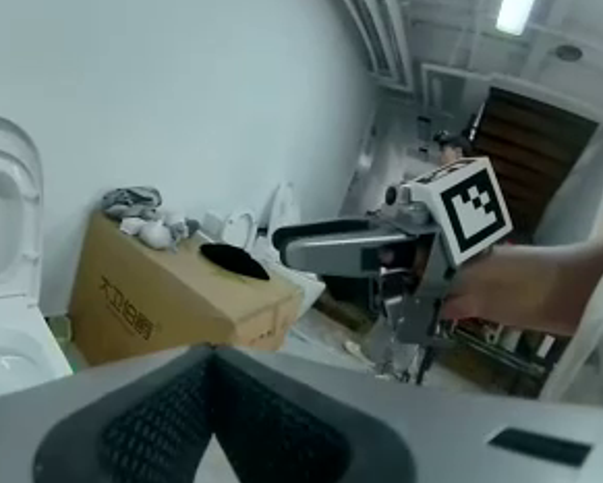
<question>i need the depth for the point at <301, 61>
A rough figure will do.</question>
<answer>It's 218 centimetres away.</answer>
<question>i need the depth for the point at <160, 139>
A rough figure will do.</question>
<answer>It's 133 centimetres away.</answer>
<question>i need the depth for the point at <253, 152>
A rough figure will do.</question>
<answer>It's 208 centimetres away.</answer>
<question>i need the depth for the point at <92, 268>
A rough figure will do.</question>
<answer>It's 119 centimetres away.</answer>
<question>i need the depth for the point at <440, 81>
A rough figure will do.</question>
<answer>It's 365 centimetres away.</answer>
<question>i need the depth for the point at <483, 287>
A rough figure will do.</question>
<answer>It's 28 centimetres away.</answer>
